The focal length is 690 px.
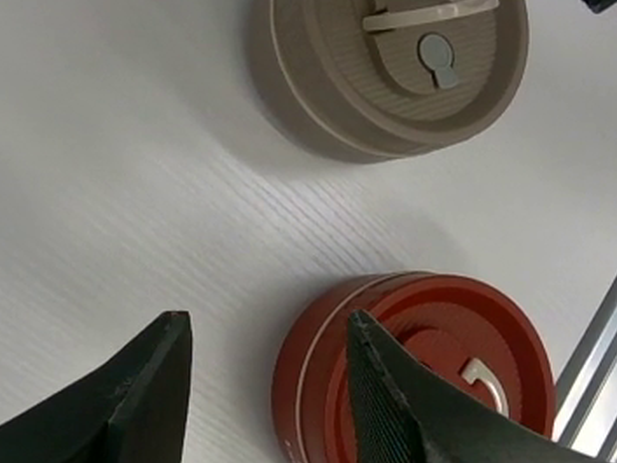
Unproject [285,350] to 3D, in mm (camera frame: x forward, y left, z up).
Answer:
(307, 11, -53)

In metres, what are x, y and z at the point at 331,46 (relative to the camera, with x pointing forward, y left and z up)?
(0.275, -0.009, 0.074)

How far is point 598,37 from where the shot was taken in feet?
1.379

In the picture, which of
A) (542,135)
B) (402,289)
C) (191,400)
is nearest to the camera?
(402,289)

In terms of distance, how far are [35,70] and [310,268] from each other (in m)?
0.152

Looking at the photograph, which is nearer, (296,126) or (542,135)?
(296,126)

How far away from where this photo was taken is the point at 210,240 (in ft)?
1.017

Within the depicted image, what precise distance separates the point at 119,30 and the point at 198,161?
67 mm

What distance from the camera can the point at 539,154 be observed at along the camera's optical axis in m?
0.397

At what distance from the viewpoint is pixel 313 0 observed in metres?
0.265

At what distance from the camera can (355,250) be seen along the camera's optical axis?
0.342 m

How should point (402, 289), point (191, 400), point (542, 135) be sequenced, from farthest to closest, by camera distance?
point (542, 135)
point (191, 400)
point (402, 289)

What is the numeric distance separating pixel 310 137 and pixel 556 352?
19.7 centimetres

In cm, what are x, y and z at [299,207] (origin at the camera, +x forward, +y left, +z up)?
(33.0, 0.5, 1.2)

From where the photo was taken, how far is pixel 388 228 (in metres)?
0.351

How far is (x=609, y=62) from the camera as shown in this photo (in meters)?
0.424

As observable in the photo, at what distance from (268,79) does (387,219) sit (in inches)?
3.76

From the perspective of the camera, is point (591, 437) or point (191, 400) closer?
point (191, 400)

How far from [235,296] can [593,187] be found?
23.1cm

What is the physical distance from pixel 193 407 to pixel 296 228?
0.317ft

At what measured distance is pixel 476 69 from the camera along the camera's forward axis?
305 mm

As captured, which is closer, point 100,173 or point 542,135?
point 100,173

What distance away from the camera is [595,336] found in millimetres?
408
